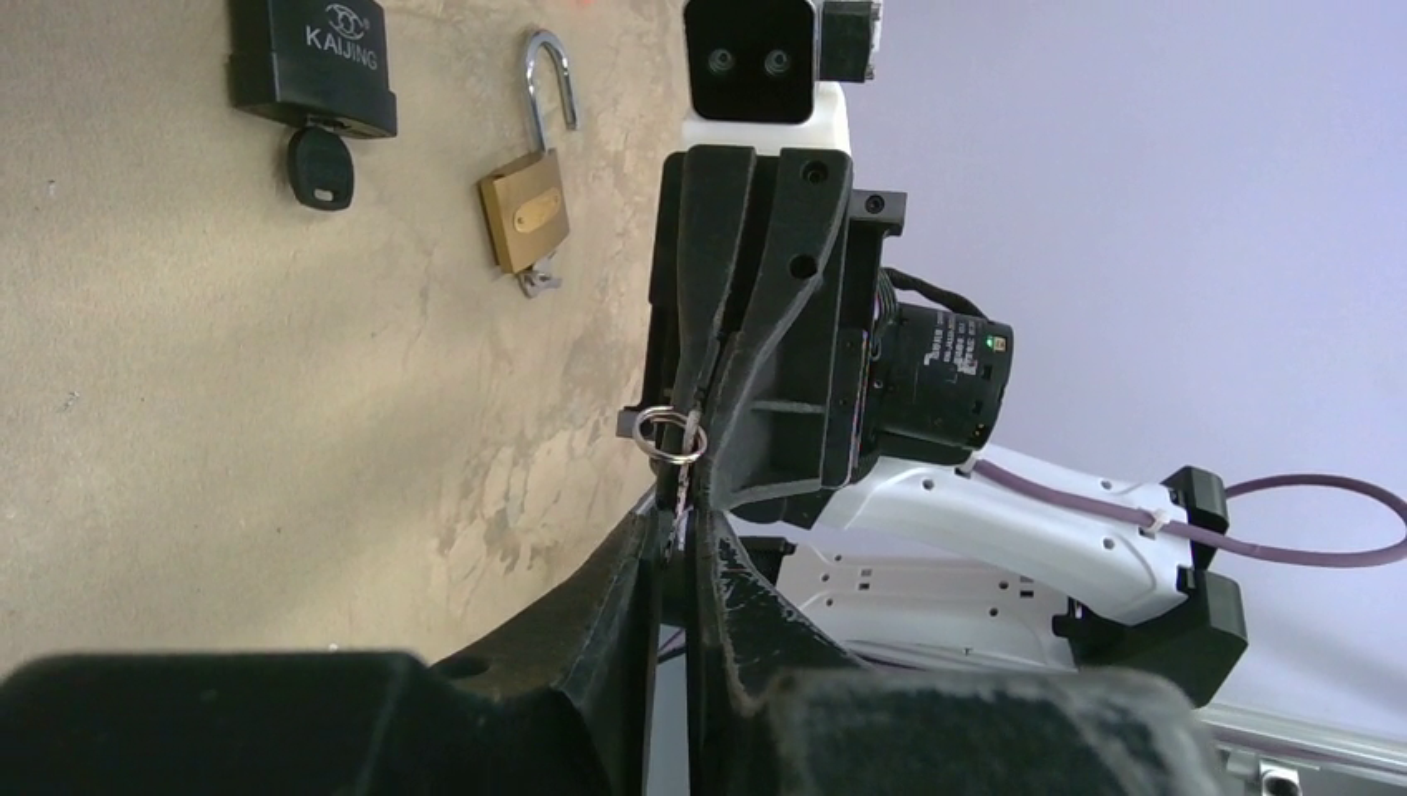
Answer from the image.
Prompt: Tell me the distance between the camera and the black key near (319, 166). (Unit: centimetres)
Response: Approx. 25.3 centimetres.

Prompt: Does the black key near (319, 166) fit in 4 centimetres of space side to side? (yes/no)
Response: Yes.

Prompt: Range to the black padlock near (316, 67), in centimetres?
Response: Approx. 23.8 centimetres.

